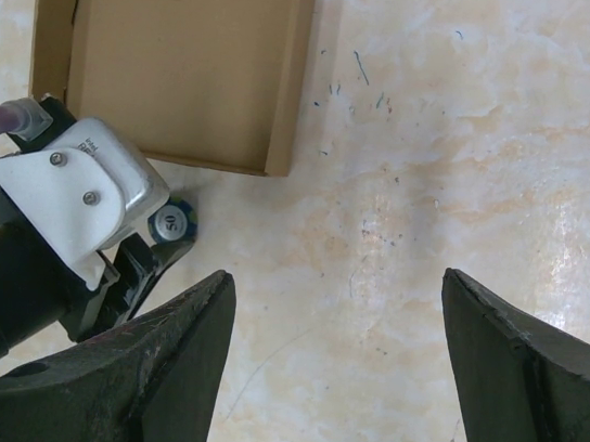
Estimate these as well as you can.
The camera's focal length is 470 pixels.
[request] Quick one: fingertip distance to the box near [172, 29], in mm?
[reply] 282 mm, roughly.
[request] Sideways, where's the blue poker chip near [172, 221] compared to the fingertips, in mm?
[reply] For the blue poker chip near [172, 221]: 129 mm left.
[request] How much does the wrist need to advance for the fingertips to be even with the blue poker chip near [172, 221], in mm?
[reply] The blue poker chip near [172, 221] is 142 mm ahead.
